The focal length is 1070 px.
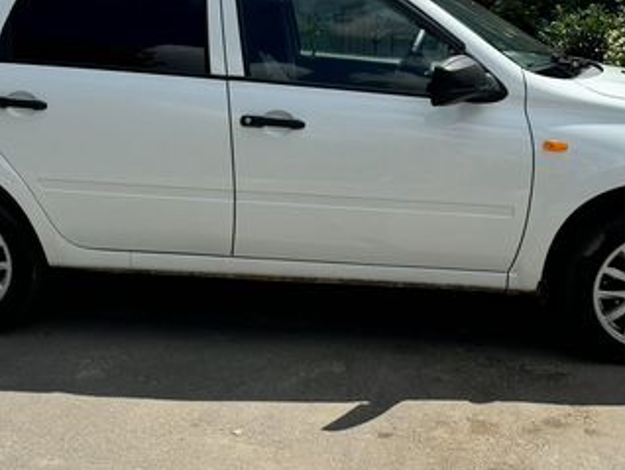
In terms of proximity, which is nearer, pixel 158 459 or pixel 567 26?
pixel 158 459

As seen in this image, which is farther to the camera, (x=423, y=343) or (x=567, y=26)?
(x=567, y=26)

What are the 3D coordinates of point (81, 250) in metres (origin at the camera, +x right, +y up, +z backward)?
(-1.01, -0.07, -4.69)

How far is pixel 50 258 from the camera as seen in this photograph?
472 centimetres

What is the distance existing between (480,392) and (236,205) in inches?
49.8

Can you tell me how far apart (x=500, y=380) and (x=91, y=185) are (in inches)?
75.0

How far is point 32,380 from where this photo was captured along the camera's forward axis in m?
4.37

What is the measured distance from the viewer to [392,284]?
15.0ft

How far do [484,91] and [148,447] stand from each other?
1893mm

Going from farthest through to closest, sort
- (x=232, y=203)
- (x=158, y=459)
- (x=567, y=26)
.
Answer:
(x=567, y=26), (x=232, y=203), (x=158, y=459)

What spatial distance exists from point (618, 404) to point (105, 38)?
260cm

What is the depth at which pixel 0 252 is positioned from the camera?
15.5 feet

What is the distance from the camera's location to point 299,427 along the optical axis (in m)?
3.97

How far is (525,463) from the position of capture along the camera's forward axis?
3.71m

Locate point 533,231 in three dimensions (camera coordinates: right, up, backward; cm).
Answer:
(91, 2, -438)

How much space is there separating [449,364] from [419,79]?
3.99 ft

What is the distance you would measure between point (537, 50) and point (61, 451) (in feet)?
9.18

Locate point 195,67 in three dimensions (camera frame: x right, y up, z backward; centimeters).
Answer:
(-49, 70, -449)

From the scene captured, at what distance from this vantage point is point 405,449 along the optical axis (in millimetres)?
3801

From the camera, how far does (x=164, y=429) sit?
3949mm

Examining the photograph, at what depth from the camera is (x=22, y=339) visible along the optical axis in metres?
4.81

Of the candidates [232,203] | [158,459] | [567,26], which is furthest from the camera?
[567,26]
